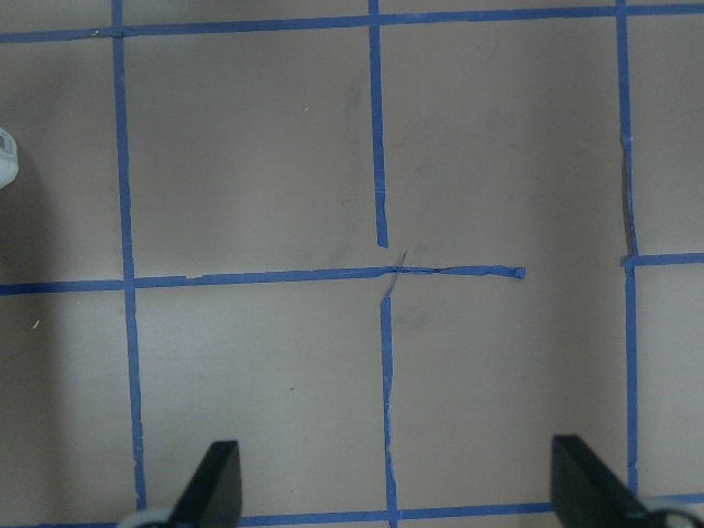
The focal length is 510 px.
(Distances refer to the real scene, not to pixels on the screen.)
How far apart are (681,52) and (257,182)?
0.424m

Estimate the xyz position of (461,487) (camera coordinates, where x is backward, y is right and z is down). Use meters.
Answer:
(-0.502, 0.106, 0.219)

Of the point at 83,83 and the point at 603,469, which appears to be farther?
the point at 83,83

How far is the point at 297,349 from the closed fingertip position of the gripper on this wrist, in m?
0.342

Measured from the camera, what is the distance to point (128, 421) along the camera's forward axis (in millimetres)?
496

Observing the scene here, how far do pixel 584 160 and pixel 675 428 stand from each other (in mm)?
280

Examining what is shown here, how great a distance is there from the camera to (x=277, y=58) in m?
0.483

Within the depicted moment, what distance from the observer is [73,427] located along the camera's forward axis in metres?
0.496

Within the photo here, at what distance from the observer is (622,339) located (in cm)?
49.8

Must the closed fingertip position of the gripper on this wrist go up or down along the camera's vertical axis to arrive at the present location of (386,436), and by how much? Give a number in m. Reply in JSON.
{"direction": "down", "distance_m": 0.109}

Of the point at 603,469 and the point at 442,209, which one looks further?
the point at 442,209

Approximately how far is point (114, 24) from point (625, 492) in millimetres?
542

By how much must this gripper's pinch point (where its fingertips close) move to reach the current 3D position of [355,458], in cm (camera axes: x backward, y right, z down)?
(-34.0, -1.0, 13.1)

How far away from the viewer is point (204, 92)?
48.4 cm

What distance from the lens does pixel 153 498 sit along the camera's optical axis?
50.0 centimetres

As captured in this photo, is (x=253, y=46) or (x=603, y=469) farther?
(x=253, y=46)

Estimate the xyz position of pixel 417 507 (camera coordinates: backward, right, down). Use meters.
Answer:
(-0.503, 0.063, 0.239)

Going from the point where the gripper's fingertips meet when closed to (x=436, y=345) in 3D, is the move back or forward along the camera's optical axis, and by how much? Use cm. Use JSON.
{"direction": "forward", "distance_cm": 33.6}

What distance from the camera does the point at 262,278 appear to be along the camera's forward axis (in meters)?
0.492

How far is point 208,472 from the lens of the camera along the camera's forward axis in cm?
12.6

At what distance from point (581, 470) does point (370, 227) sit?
0.378 metres

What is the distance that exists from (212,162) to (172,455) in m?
0.288

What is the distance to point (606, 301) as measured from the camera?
0.496 m

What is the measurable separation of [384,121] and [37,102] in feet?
1.081

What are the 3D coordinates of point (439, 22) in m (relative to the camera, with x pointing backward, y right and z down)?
(-0.483, 0.082, -0.231)
